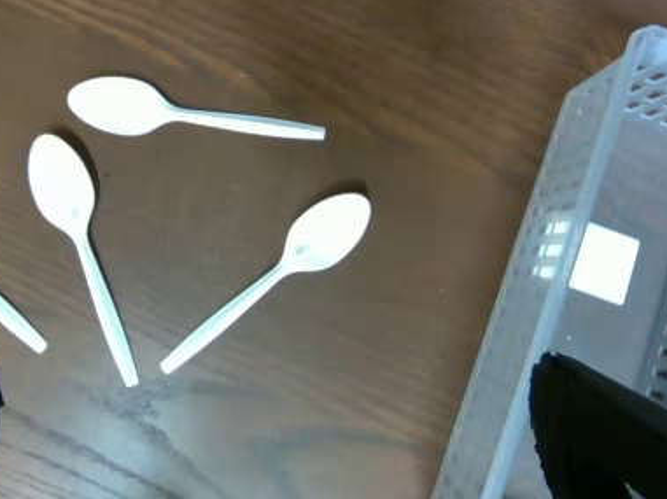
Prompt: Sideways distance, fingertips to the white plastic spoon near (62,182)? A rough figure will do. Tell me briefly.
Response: Around 13 centimeters to the left.

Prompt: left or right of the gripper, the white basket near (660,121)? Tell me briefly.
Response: Should be right.

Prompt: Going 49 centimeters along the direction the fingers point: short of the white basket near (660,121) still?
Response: no

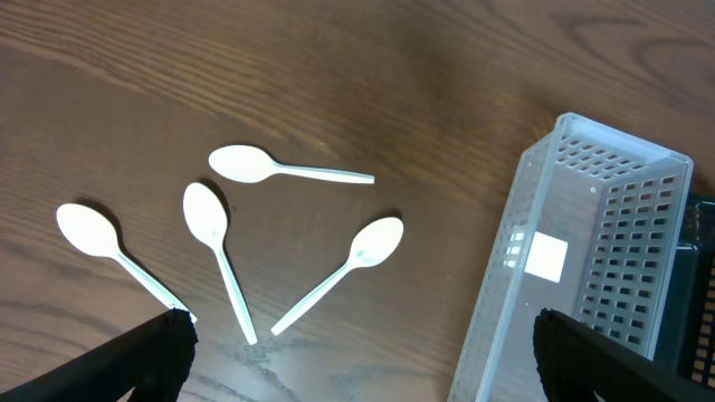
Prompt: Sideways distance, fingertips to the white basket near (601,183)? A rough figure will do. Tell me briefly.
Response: Around 26 centimeters to the right.

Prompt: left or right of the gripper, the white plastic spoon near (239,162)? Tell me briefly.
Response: Should be left.

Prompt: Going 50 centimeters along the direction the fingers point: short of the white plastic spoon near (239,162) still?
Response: no

